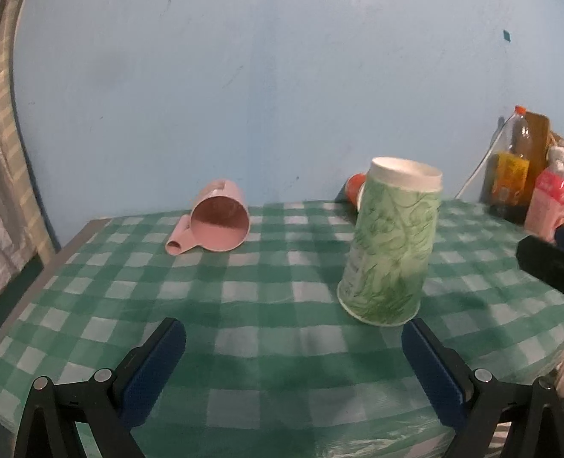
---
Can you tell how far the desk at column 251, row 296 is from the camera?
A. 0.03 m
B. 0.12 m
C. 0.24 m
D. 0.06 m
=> C.
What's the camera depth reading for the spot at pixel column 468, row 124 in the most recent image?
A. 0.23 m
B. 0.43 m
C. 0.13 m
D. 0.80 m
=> B.
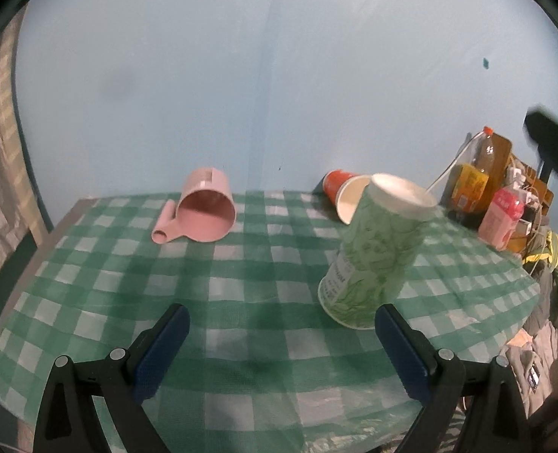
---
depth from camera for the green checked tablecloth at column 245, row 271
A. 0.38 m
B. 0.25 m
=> B.
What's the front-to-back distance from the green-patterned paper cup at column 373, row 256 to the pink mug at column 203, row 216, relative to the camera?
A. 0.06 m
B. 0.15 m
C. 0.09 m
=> B.
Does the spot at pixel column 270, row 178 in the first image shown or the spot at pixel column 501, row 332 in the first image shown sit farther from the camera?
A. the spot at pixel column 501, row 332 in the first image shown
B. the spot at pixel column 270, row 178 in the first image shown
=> B.
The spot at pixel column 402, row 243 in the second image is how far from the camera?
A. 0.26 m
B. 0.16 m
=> B.
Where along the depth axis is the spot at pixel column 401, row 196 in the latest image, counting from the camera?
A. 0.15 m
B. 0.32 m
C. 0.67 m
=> A.
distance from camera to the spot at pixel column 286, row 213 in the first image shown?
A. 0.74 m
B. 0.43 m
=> B.
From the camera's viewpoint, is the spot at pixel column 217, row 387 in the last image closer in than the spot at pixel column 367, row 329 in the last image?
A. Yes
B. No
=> A.
